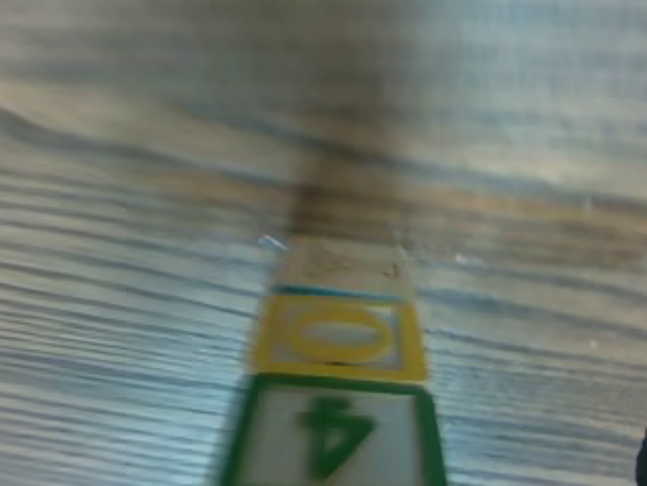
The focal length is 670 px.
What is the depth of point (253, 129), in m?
0.156
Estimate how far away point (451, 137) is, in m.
0.154
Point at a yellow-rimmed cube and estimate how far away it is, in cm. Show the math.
Position in the image: (331, 336)
Edges: (258, 329), (421, 342)
Apparent span = sqrt((421 - 258)^2 + (342 - 329)^2) = 164 px
Real span ≈ 2.9 cm
Distance = focal length * real span / apparent span = 670 * 2.9 / 164 = 11.8 cm
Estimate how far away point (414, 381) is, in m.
0.105
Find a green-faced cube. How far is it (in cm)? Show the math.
Position in the image: (335, 456)
Edges: (235, 440), (441, 455)
Apparent span = sqrt((441 - 235)^2 + (455 - 440)^2) = 207 px
Real span ≈ 2.8 cm
Distance = focal length * real span / apparent span = 670 * 2.8 / 207 = 9.1 cm
